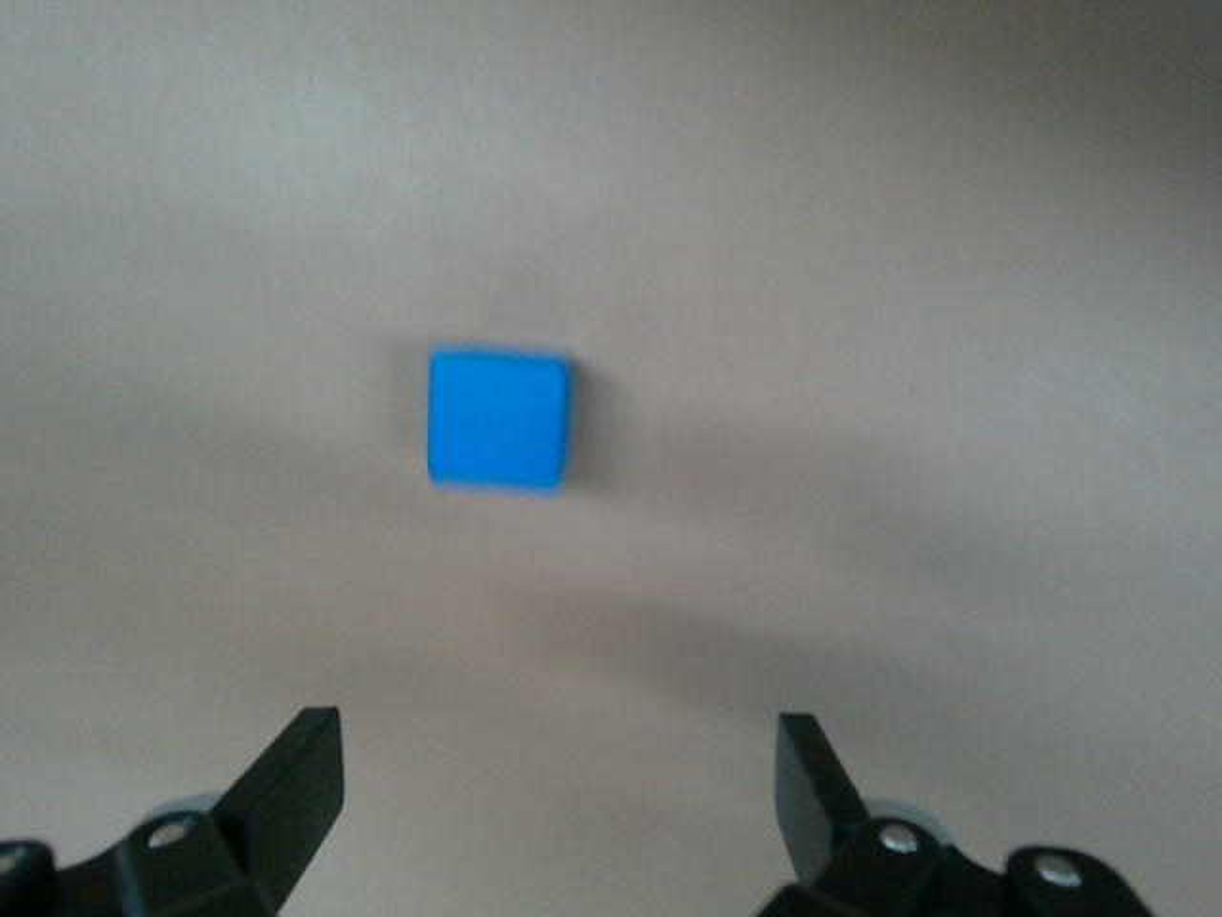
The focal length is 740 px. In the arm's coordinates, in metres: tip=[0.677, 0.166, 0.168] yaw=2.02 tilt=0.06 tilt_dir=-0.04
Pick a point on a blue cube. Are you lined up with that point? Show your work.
Blue cube: pixel (499, 402)
Spot straight below the gripper: (599, 530)
Offset right in the picture ≈ -0.033 m
Offset up in the picture ≈ 0.063 m
Picture right, in the arm's axes = (cos(yaw), sin(yaw)) = (cos(2.02), sin(2.02)) = (-0.434, 0.901)
Picture up, in the arm's axes = (-sin(yaw), cos(yaw)) = (-0.901, -0.434)
Move = offset right × picture right + offset up × picture up = -0.033 × (-0.434, 0.901) + 0.063 × (-0.901, -0.434) = (-0.042, -0.057) m
New position = tip + move = (0.677, 0.166) + (-0.042, -0.057) = (0.635, 0.109) m
Length of the move = √((-0.042)² + (-0.057)²) = 0.071 m
Lined up (within 0.02 m)? 0.071 ≥ 0.02, so no
